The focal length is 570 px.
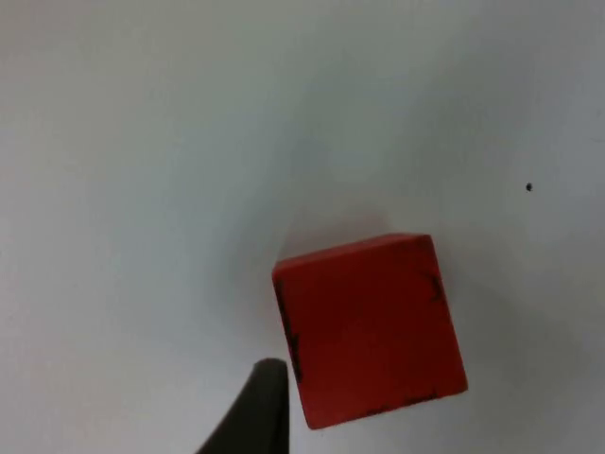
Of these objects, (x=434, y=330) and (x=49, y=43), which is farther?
(x=49, y=43)

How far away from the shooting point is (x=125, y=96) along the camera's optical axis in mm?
221

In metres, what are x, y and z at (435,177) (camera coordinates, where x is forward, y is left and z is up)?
(0.223, -0.052, 0.026)

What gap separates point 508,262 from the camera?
8.78 inches

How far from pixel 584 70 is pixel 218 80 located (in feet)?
0.464

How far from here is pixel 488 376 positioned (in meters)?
0.222

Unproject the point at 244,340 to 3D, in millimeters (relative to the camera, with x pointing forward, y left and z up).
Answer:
(220, 22, -37)

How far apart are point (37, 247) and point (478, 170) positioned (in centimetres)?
17.0

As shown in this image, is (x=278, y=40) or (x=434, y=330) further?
(x=278, y=40)

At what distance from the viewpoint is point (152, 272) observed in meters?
0.220

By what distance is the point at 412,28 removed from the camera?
0.224m

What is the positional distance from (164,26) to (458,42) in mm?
113

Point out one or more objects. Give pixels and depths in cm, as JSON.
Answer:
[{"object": "red block", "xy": [371, 329], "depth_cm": 16.3}]

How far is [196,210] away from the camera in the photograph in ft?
0.723

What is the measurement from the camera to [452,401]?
0.221m

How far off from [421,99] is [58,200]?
0.143 m

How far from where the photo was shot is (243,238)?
0.724 feet
